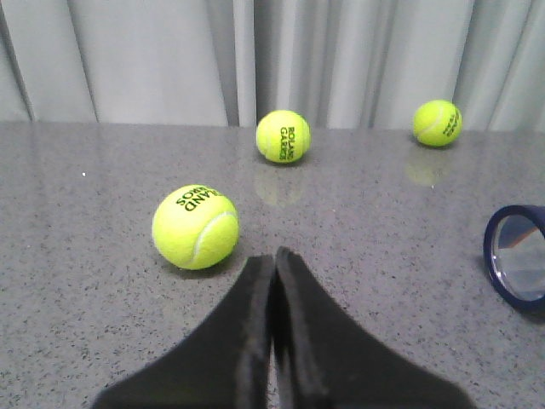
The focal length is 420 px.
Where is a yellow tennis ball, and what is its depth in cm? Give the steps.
Pixel: (196, 221)
Edge pixels: (152, 227), (238, 227)
Size in the image = 238 − 152 = 86 px
Actual size ≈ 6.6 cm
Distance from the camera = focal length × actual size ÷ size in the image = 420 × 6.6 ÷ 86 = 32.2 cm
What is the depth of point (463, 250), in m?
0.383
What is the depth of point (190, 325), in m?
0.299
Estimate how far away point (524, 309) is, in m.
0.318
